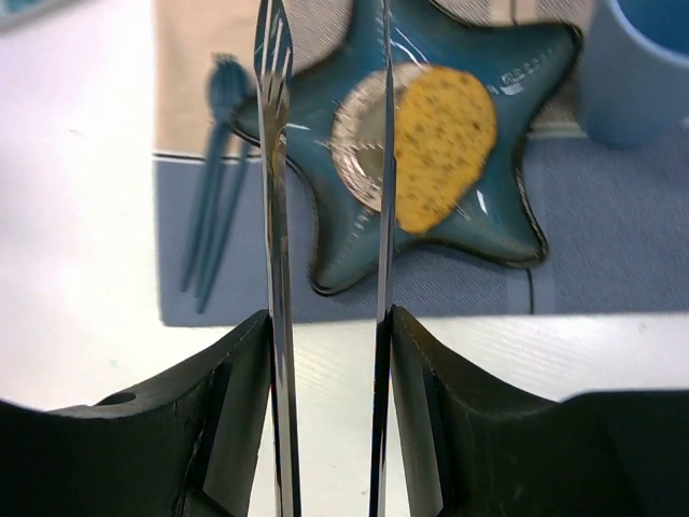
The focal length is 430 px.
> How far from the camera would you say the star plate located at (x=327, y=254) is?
27.4 cm
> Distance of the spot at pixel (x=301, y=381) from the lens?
30.5 cm
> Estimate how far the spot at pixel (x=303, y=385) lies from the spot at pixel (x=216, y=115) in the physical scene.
20.9 cm
